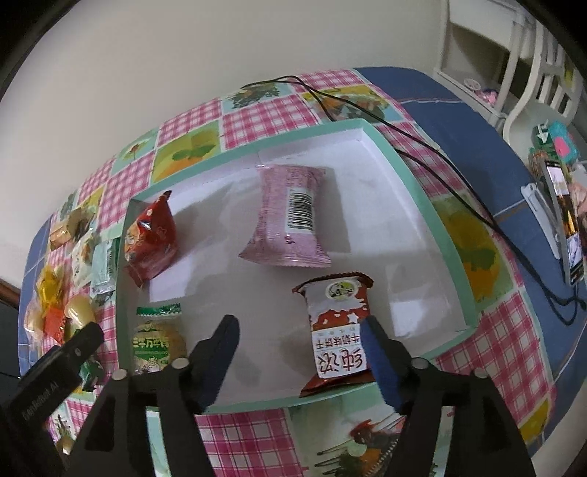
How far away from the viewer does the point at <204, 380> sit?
That's 6.5 cm.
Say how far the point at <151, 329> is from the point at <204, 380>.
12.7 cm or so.
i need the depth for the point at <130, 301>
17.9 cm, roughly.
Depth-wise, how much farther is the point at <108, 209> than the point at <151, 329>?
That's about 10.3 cm.
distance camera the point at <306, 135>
About 21.3 cm.
